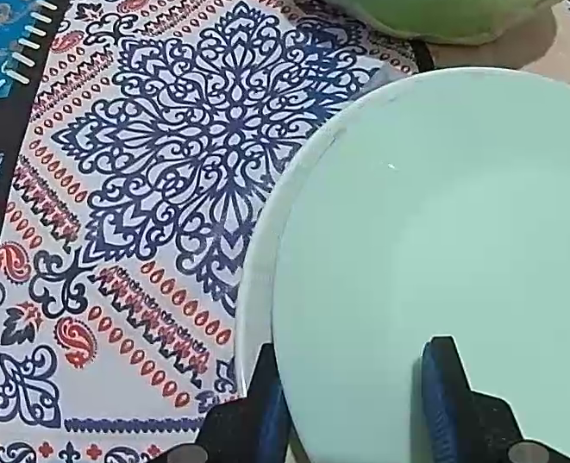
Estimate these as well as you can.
Which is the far one, the patchwork cloth at 154,150 or the point at 415,90? Format: JSON
Answer:
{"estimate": "patchwork cloth at 154,150"}
Tell me the distance between the mint-green plate at 534,288 and the patchwork cloth at 154,150. In cm, please. Format: JSON
Answer:
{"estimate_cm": 14.2}
Ranking the mint-green plate at 534,288 and the point at 98,216 by distance from the camera, which comes out farther? Format: JSON
Answer:
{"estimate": "point at 98,216"}
